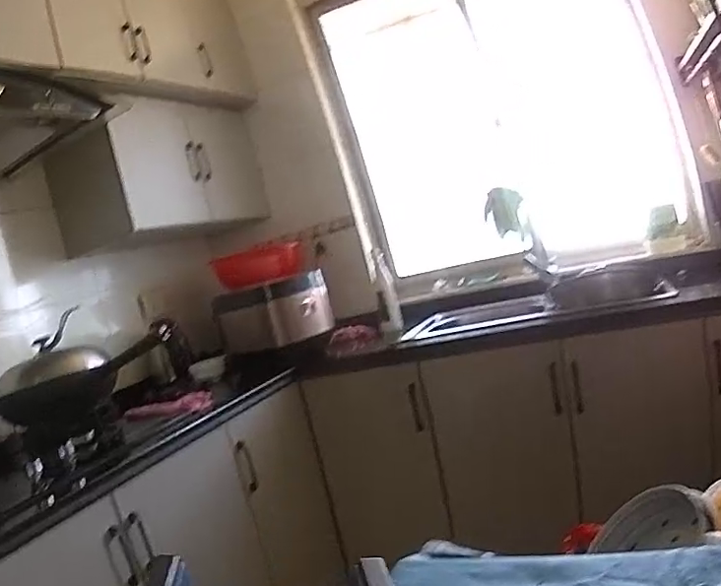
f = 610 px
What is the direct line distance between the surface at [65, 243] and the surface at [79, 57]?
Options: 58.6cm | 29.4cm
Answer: 58.6cm
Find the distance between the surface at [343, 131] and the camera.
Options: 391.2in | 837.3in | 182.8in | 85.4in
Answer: 85.4in
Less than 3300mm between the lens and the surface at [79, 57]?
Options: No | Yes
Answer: Yes
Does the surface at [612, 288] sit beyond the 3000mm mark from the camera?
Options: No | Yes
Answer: No
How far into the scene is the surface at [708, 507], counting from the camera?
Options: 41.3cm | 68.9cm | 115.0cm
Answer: 68.9cm
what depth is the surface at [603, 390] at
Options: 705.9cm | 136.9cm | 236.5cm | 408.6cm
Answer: 136.9cm
